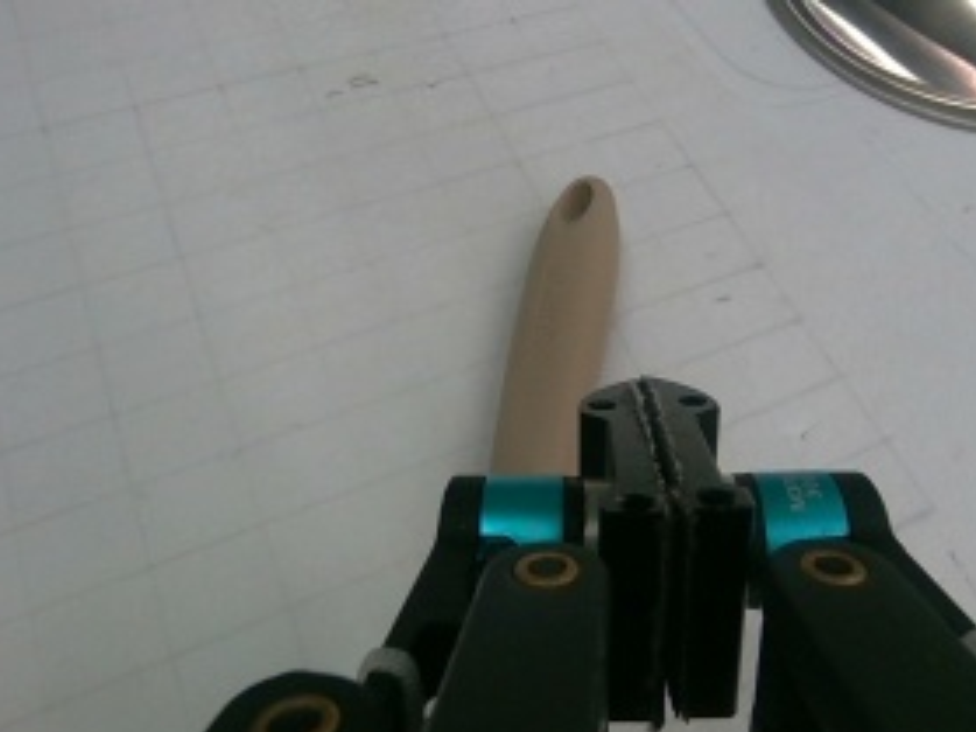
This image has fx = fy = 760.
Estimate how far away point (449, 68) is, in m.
0.236
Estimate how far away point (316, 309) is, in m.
0.192
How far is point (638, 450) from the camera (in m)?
0.088
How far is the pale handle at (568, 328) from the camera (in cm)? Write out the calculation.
Real size ≈ 2.3 cm
Endpoints: (515, 319), (608, 336)
Size in the image = sqrt((608 - 515)^2 + (336 - 319)^2) = 95 px
Distance from the camera = focal length * real size / size in the image = 760 * 2.3 / 95 = 18.4 cm
